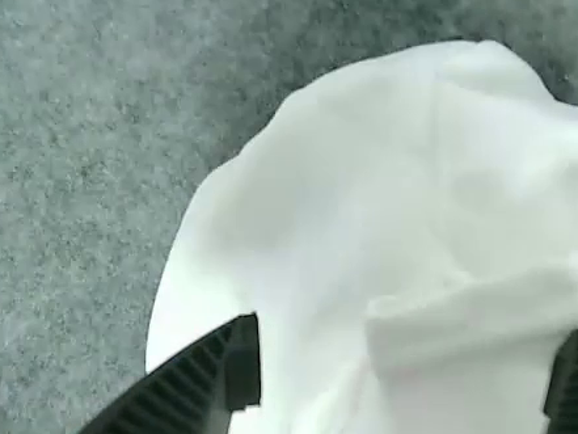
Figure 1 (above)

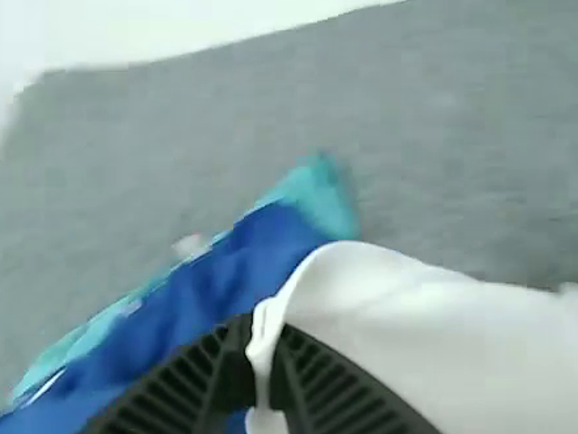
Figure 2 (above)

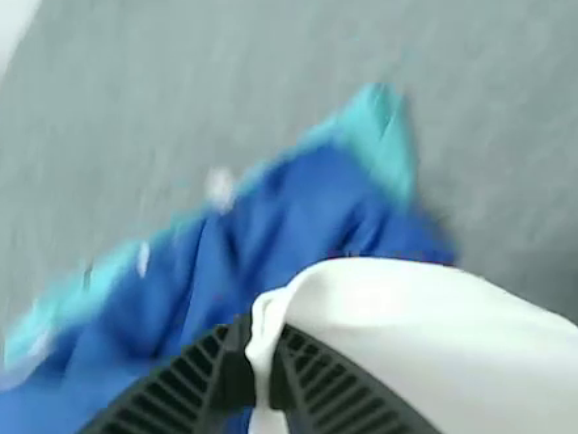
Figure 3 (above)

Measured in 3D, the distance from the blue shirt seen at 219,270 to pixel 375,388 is 7 in.
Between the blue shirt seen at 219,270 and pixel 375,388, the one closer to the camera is pixel 375,388.
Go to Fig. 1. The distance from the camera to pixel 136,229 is 9 in.
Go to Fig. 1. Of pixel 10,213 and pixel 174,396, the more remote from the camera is pixel 10,213.
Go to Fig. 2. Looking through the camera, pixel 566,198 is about 15 in away.
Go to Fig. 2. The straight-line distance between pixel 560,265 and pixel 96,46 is 18 in.
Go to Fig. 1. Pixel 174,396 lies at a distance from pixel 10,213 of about 7 in.
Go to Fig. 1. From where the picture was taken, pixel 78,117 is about 9 in away.
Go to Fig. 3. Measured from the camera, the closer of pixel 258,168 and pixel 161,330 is pixel 161,330.
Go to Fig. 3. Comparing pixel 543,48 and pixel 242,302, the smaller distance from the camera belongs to pixel 242,302.
